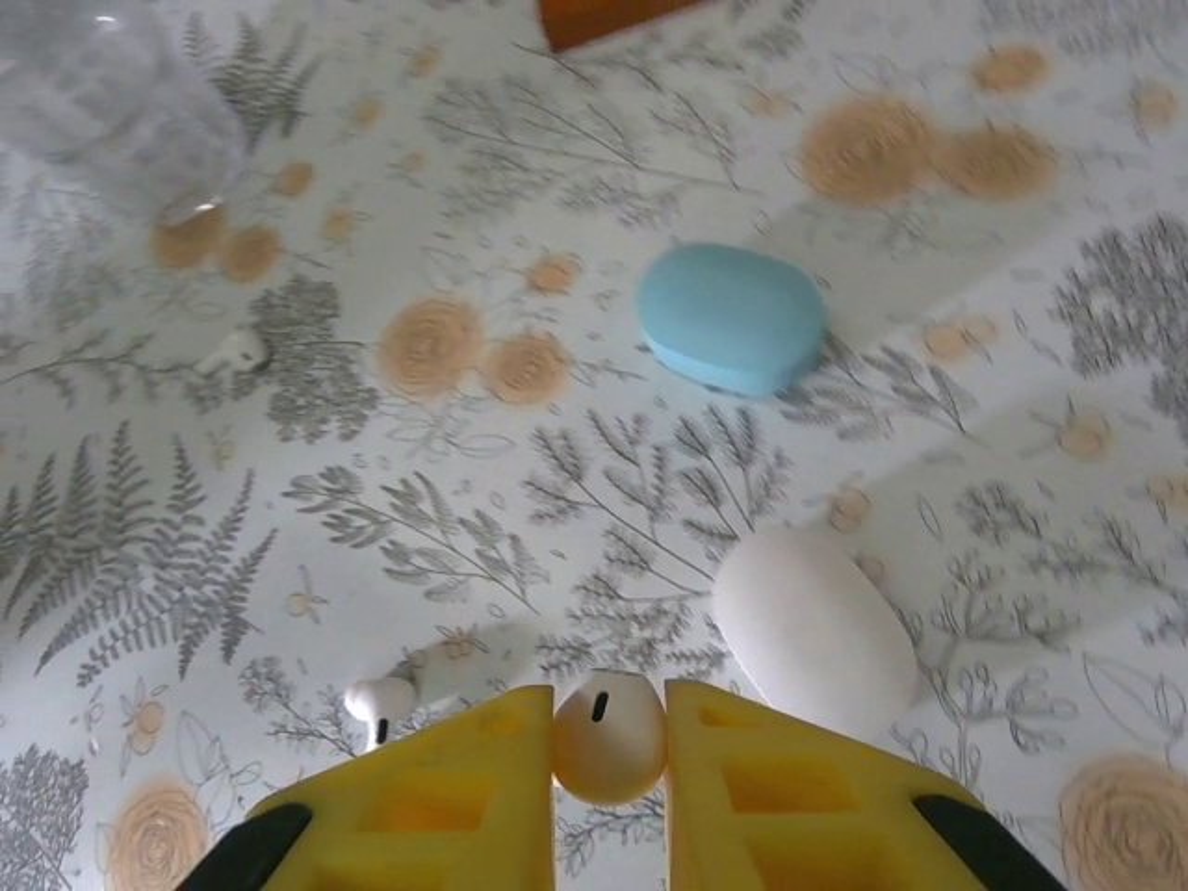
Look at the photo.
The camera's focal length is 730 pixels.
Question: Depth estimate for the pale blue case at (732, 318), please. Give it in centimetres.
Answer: 21.8cm

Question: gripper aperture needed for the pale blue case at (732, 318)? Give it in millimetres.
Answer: 60mm

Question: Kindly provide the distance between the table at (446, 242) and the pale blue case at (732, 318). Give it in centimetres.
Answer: 13.0cm

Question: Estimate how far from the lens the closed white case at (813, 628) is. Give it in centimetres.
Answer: 18.5cm

